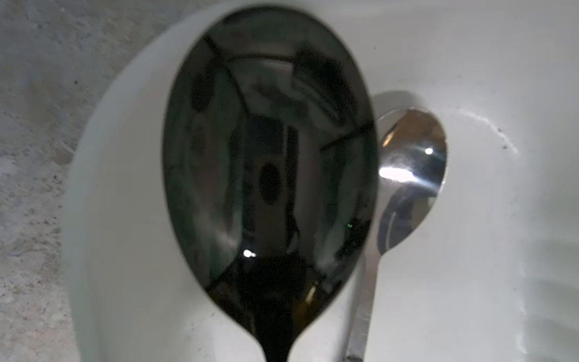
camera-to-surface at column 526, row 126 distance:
5.2 inches
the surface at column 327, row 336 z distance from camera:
5.5 inches
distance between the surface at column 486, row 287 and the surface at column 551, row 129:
2.4 inches
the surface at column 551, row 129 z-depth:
5.1 inches
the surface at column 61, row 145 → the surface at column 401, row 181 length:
4.9 inches
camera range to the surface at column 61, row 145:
5.2 inches
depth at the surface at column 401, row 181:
5.0 inches
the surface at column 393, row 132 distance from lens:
4.9 inches
